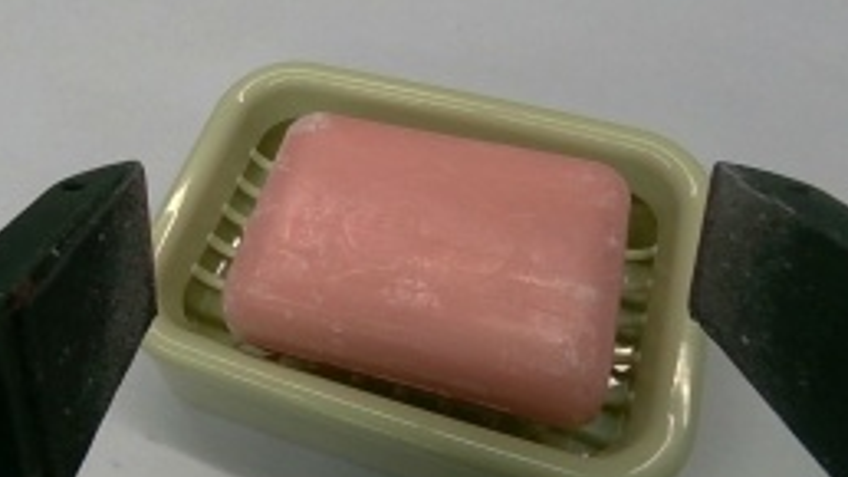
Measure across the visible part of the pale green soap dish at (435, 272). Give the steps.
Actual size: about 8.8 cm
Endpoints: (394, 472), (472, 95)
Size in pixels = sqrt((472 - 394)^2 + (472 - 95)^2) = 385 px
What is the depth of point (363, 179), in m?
0.151
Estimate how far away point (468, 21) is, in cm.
23.4
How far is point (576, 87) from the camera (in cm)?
21.5
